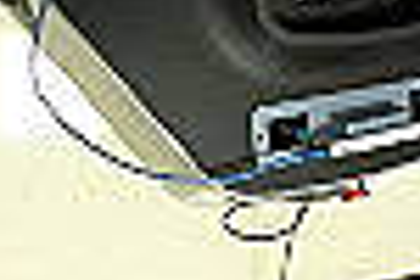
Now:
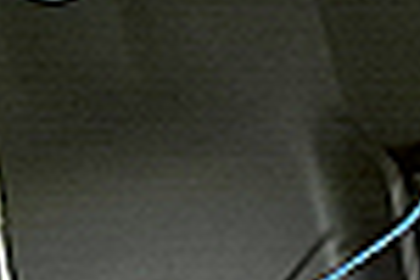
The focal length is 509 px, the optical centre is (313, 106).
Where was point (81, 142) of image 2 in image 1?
out of view
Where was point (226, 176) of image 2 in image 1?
out of view
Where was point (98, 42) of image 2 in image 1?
out of view
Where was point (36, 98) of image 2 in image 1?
out of view
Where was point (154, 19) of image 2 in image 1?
out of view
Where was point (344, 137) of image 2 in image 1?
out of view
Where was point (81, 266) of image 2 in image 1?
out of view
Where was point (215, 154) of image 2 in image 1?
out of view
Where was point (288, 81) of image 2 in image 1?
out of view
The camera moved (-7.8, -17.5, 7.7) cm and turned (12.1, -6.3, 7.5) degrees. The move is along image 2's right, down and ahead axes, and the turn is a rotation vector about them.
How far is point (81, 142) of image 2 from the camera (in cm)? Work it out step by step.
Match in image 1: out of view, so can't triangulate
Estimated depth ≈ 30.2 cm
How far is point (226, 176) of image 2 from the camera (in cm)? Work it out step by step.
Match in image 1: out of view, so can't triangulate
Estimated depth ≈ 32.5 cm
